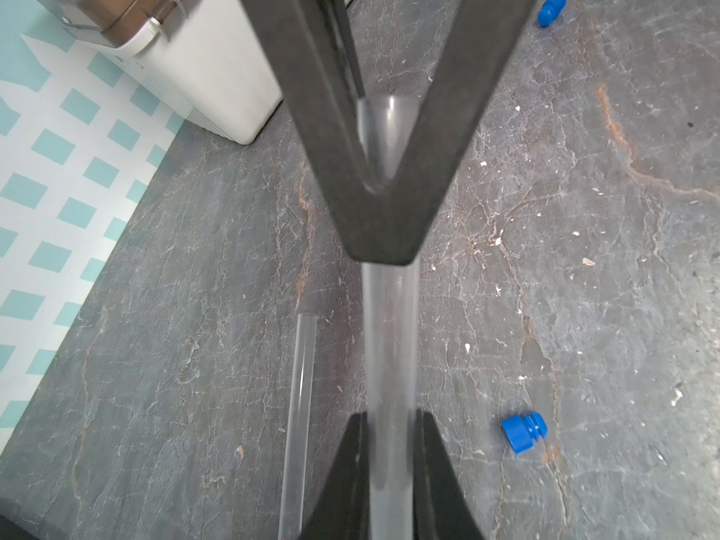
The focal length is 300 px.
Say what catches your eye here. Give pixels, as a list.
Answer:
- held tube [390,336]

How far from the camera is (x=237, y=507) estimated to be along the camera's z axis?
0.752ft

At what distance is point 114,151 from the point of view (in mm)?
469

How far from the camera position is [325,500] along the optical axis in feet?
0.221

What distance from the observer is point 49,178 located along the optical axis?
423mm

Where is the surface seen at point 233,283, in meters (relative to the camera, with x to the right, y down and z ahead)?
(-0.122, 0.012, 0.312)

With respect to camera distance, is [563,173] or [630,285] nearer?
[630,285]

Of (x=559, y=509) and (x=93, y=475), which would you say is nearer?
(x=559, y=509)

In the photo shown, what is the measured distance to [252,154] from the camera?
37.6 cm

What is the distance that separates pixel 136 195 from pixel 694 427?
0.645 metres

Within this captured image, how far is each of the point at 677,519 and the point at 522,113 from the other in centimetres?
24.5

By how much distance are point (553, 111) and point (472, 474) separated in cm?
24.1

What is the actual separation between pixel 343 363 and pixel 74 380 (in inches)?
13.69

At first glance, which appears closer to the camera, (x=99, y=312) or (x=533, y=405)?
(x=533, y=405)

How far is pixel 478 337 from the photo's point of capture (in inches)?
7.38

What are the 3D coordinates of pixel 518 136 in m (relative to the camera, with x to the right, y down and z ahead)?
(0.124, -0.097, 0.220)

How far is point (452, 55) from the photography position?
49mm

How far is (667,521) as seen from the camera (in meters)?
0.125
